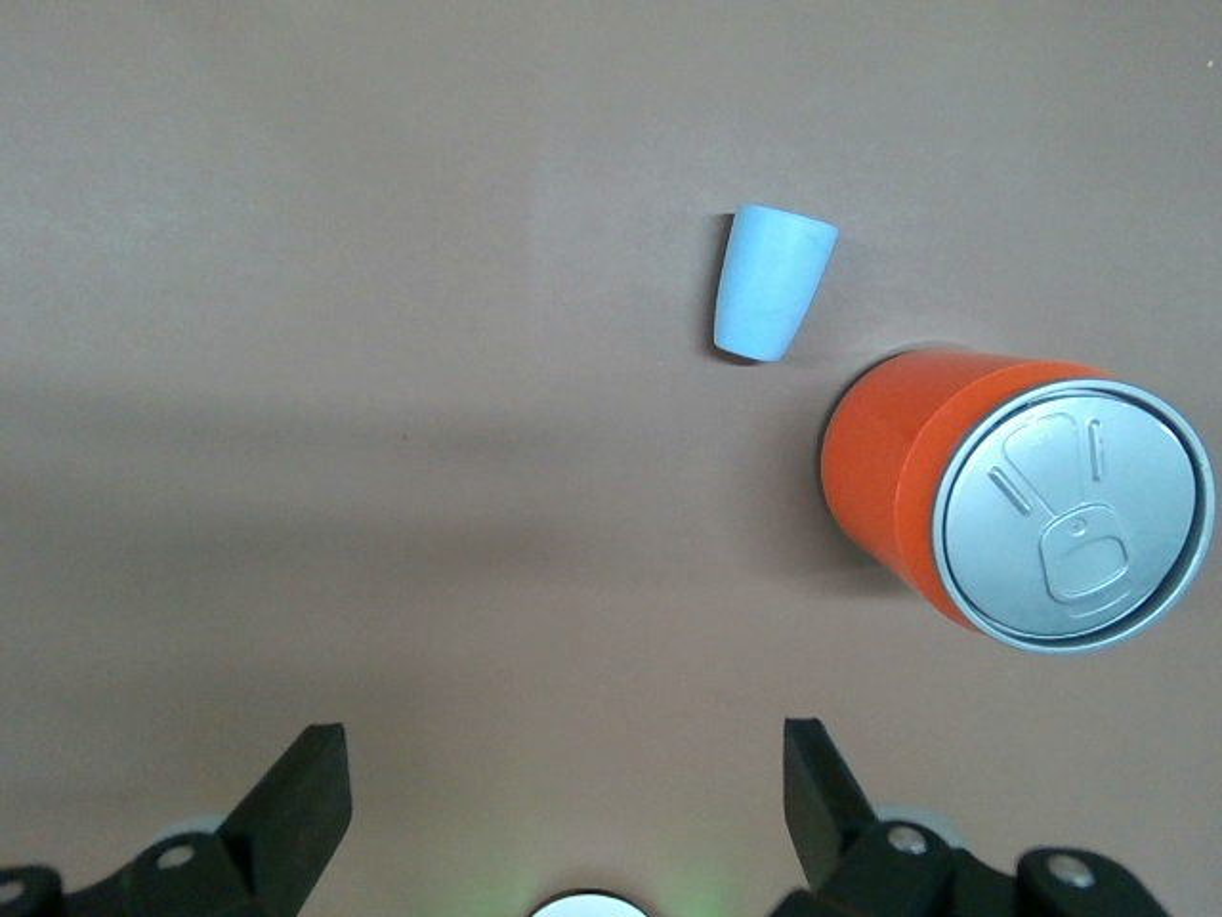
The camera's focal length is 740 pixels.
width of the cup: 0.071m
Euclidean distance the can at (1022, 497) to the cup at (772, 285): 0.225m
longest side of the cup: 0.109m
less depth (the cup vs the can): the can
